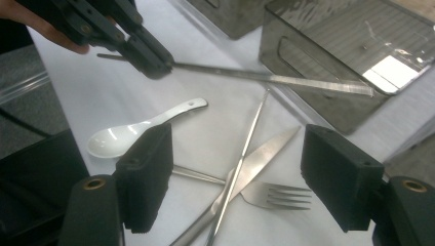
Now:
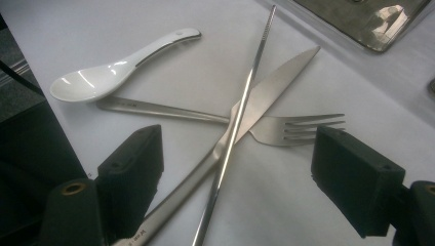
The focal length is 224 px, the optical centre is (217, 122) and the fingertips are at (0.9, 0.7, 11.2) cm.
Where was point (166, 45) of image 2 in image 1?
[181, 114]
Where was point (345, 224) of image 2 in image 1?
out of view
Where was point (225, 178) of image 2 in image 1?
[219, 230]
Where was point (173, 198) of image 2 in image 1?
[177, 244]
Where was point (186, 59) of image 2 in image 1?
[194, 125]
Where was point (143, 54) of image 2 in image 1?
[162, 119]
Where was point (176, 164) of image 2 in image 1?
[181, 215]
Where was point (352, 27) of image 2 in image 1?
[326, 111]
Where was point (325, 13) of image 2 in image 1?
[307, 97]
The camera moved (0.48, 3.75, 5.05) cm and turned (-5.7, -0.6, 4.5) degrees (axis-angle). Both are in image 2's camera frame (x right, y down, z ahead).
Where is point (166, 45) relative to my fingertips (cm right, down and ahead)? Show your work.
Match in image 1: (181, 114)
Lens distortion: small
Corrected for the turn = (181, 114) rotated by (5.7, 0.6, -4.5) degrees = (182, 94)
Shift in y = 94 − 45 = 49 px
Pixels from centre = 94 − 122 = -28 px
Depth = (focal length × move down − pixels from centre × move ahead) / shift = (224 × 3.75 − (-28) × 5.05) / 49 = (840 − (-141.4)) / 49 = 981.4 / 49 = 20.0 cm
Right of the camera = (x − centre x) × depth / focal length = (166 − 217) × 20.0 / 224 = -4.6 cm
Down from the camera = (y − centre y) × depth / focal length = (45 − 122) × 20.0 / 224 = -6.9 cm
From the fingertips = (right, down, depth) − fingertips = (-4.6, -6.9, 20.0) − (0.9, 0.7, 11.2) = (-5.5, -7.6, 8.8) cm
Would the fingertips close on that exact spot? no
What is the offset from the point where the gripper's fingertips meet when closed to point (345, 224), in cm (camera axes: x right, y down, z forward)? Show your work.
Match in image 1: out of view, so can't triangulate
Estimated depth ≈ 14.0 cm
Right of the camera ≈ 8.1 cm
Down from the camera ≈ 6.5 cm
From the fingertips = (right, down, depth) − fingertips = (8.1, 6.5, 14.0) − (0.9, 0.7, 11.2) = (7.2, 5.8, 2.8) cm
Would the fingertips close on that exact spot? no
